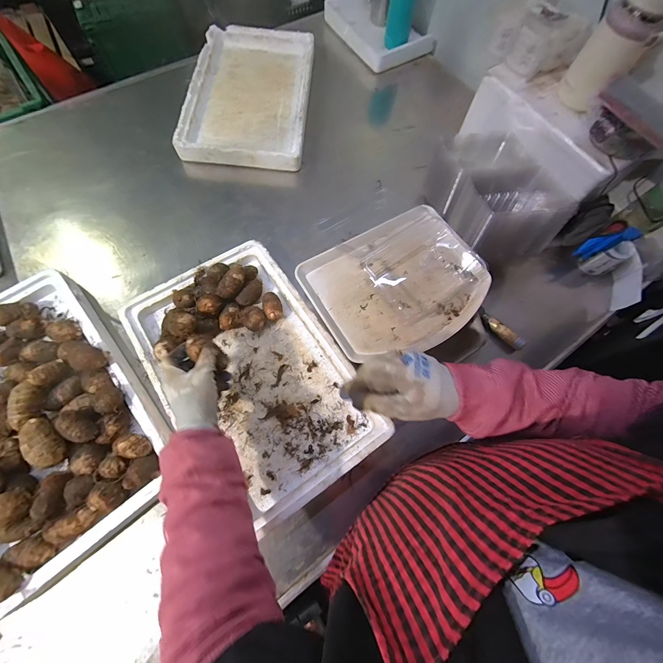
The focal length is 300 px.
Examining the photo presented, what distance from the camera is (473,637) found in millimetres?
156

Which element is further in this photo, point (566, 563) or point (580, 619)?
point (566, 563)

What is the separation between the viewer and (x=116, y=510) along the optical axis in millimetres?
447

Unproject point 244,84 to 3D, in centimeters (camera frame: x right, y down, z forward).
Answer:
(-25.2, -71.9, 86.4)

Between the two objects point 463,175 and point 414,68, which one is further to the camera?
point 414,68

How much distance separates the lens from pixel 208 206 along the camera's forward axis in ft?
2.292

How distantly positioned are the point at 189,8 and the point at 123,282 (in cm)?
191.2

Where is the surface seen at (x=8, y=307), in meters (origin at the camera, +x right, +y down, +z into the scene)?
(-0.581, -0.043, 0.533)

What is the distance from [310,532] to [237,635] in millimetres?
247

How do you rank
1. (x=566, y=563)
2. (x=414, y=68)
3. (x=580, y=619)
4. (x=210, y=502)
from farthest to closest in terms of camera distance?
(x=414, y=68)
(x=210, y=502)
(x=566, y=563)
(x=580, y=619)

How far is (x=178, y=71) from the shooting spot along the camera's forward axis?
838mm

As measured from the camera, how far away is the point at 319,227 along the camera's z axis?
27.80 inches

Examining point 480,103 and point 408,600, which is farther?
point 480,103

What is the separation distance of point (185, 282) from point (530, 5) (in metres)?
0.904

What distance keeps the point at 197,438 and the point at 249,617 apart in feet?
0.595

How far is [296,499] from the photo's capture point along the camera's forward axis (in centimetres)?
45.5

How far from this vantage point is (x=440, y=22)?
96.6cm

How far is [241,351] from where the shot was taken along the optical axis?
22.16 inches

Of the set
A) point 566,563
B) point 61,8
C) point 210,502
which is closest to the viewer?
point 566,563

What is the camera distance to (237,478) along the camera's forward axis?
1.217 feet

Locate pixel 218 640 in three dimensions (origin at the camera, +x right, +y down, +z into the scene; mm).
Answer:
(-96, 263, 253)

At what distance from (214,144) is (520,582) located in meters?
0.927

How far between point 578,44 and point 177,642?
1.210 metres
